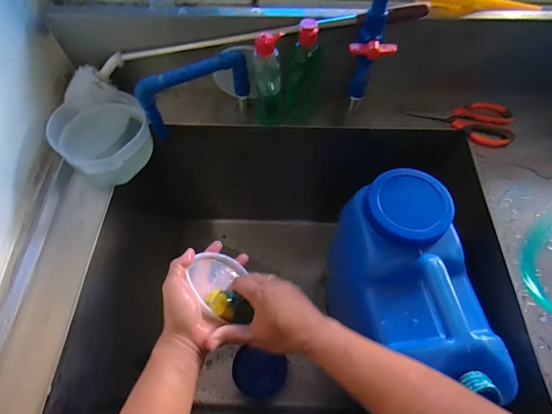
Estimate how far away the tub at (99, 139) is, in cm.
53.4
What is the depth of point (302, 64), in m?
0.543
